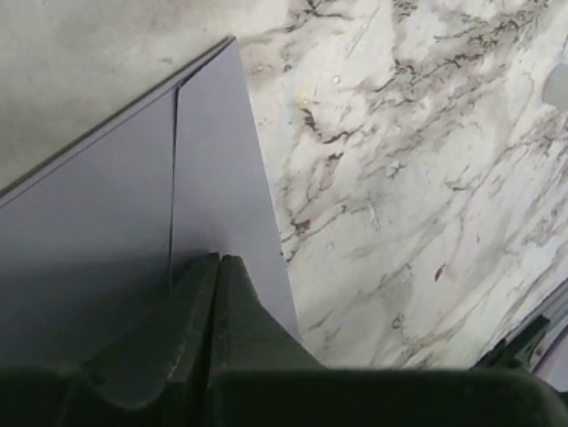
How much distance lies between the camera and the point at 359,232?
21.1 cm

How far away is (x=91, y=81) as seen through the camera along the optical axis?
103 mm

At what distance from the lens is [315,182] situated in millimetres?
174

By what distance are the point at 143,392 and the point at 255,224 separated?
0.095 metres

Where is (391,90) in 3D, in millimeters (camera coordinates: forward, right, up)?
(182, 33, 38)

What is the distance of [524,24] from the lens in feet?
0.772

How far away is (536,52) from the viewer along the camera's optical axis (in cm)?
25.8

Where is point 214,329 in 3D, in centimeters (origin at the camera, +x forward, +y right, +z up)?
(9.9, -1.2, -1.9)

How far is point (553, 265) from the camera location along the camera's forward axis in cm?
50.7

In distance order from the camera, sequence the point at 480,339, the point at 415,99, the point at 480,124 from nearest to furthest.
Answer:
the point at 415,99 < the point at 480,124 < the point at 480,339

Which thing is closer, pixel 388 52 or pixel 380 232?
pixel 388 52

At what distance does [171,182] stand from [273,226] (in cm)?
4.4

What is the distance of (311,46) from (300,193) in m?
0.044

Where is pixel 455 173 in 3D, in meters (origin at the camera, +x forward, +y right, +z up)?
(0.252, 0.071, 0.017)

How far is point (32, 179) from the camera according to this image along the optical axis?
10.2cm

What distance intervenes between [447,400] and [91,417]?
0.023 meters

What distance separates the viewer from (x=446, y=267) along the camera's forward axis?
30.0 centimetres

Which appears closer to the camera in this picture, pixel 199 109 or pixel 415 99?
pixel 199 109

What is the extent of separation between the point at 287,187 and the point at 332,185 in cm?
2.3

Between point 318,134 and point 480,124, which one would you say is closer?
point 318,134

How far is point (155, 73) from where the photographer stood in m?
0.113

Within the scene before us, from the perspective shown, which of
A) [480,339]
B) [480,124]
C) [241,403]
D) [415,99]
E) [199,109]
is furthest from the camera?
[480,339]

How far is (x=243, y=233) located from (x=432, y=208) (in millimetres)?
119
